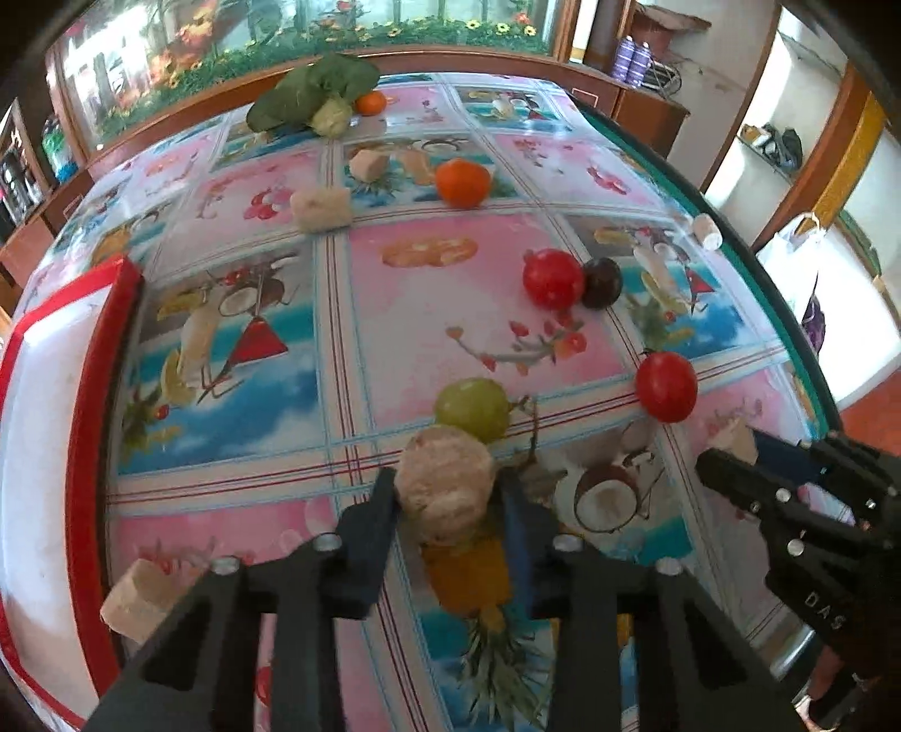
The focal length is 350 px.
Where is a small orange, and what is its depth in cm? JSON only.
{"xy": [370, 103], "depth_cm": 26.9}
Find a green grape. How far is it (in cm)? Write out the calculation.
Location: (473, 409)
Edges: (441, 391), (510, 421)
Apparent size = sqrt((510 - 441)^2 + (421 - 391)^2) = 75 px
Physical size: about 2.8 cm
Distance = focal length * physical size / apparent size = 350 * 2.8 / 75 = 13.1 cm
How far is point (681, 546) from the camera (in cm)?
11.5
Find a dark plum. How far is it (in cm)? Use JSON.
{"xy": [601, 283], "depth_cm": 15.7}
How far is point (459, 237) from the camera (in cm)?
18.7
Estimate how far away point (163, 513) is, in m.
0.11
